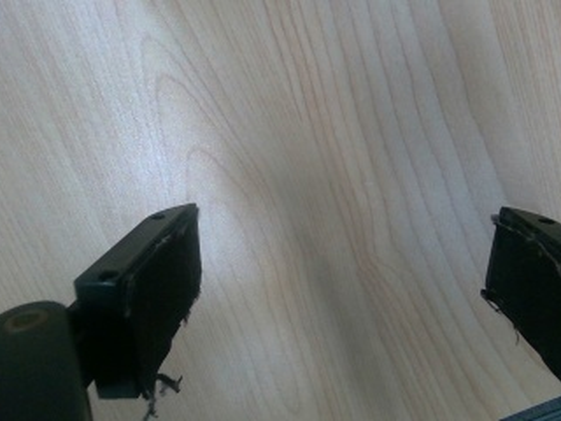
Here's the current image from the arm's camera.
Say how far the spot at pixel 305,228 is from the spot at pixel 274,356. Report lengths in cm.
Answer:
Somewhere around 5.9cm.
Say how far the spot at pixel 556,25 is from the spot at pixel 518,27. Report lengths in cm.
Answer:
Somewhere around 1.6cm.
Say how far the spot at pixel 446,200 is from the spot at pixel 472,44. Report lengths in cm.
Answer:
Somewhere around 6.3cm.
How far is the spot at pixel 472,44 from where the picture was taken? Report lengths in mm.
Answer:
146mm or so.
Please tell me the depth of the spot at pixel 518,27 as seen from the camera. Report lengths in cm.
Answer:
Maybe 14.5cm.
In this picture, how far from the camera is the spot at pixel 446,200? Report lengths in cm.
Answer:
I'd say 15.6cm.
